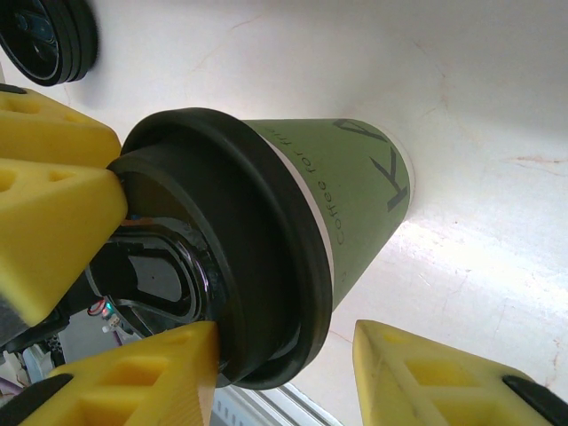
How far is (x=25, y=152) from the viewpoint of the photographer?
109 millimetres

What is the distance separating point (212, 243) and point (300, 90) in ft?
0.459

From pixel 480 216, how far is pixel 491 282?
0.105ft

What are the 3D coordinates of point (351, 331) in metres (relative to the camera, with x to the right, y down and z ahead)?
(0.044, 0.076, 0.223)

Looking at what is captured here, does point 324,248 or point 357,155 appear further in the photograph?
point 357,155

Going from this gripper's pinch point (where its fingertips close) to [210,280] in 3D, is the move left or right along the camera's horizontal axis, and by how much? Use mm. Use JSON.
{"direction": "left", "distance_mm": 18}

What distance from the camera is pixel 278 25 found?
0.188 meters

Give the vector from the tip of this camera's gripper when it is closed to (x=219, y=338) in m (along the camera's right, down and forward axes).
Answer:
(-0.017, -0.002, -0.006)

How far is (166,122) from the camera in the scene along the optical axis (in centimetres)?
9.2

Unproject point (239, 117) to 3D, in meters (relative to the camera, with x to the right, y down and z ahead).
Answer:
(-0.028, -0.062, 0.227)

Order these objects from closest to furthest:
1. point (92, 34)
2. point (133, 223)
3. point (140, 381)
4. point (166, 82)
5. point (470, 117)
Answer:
point (140, 381)
point (133, 223)
point (470, 117)
point (166, 82)
point (92, 34)

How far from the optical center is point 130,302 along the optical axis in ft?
0.347

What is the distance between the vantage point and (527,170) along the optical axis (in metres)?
0.138

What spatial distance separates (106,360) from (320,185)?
6.5cm

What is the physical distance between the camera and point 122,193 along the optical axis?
0.097 m

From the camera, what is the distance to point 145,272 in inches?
3.86

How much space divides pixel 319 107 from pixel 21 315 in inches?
6.17

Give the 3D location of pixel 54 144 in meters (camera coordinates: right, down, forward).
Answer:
(-0.074, -0.022, 0.112)

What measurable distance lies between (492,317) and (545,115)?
0.092 meters

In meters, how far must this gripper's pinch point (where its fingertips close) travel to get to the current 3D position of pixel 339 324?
0.143

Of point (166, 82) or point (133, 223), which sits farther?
point (166, 82)

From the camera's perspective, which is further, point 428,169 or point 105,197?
point 428,169

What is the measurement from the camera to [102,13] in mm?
289

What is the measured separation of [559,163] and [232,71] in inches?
6.97

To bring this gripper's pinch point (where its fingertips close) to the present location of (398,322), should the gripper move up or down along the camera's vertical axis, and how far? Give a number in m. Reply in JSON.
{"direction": "down", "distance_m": 0.029}

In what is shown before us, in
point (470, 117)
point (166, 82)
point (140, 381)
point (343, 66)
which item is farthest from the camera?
point (166, 82)

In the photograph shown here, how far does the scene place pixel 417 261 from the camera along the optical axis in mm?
179
